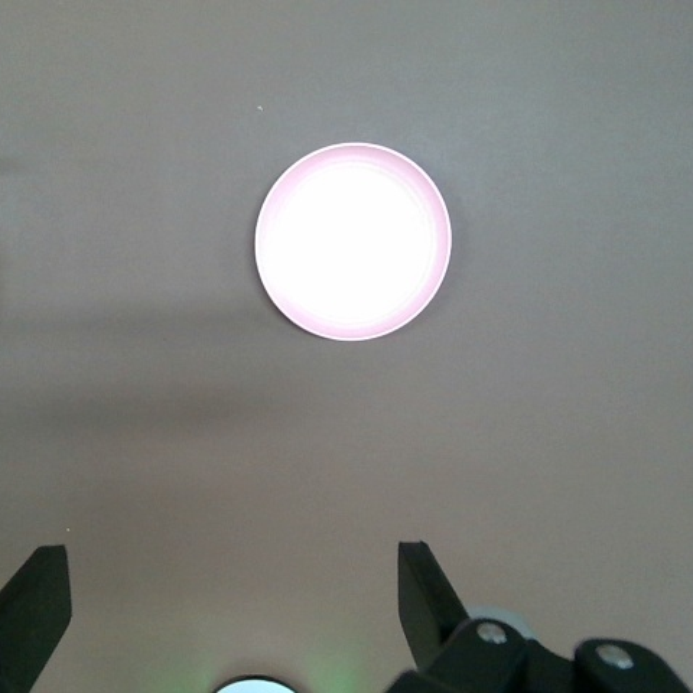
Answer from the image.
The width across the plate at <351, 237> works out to 7.7 in.
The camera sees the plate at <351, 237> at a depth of 22.6 in.
